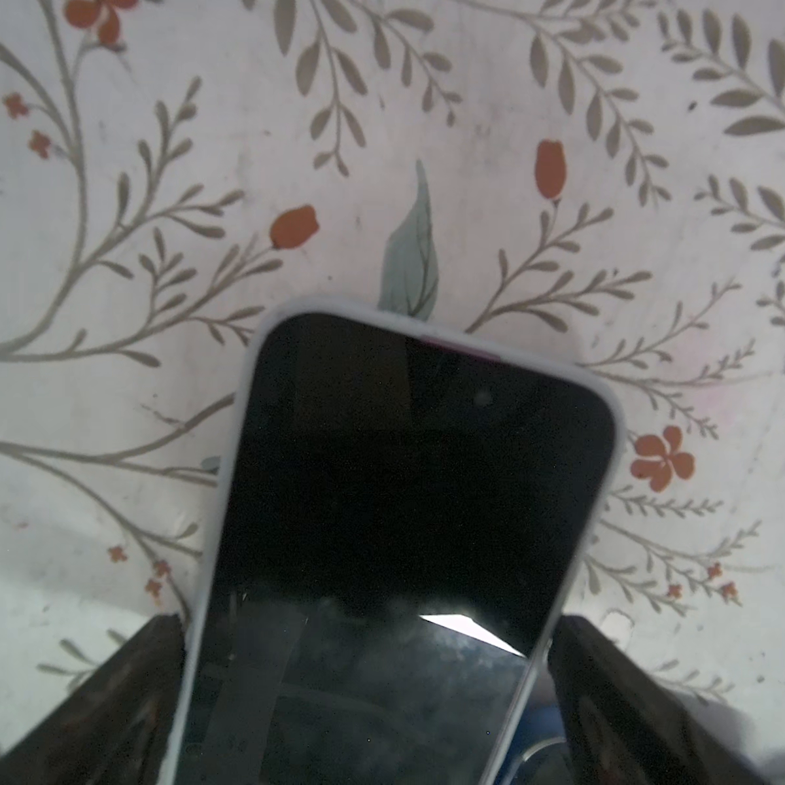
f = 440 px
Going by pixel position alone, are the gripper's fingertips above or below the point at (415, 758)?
above
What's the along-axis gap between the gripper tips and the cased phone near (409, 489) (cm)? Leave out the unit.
0.8
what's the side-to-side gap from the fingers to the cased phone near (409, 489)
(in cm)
right by 0.9
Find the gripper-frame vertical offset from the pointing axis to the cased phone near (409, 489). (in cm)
up by 3.2
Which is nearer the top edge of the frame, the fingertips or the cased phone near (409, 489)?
the cased phone near (409, 489)
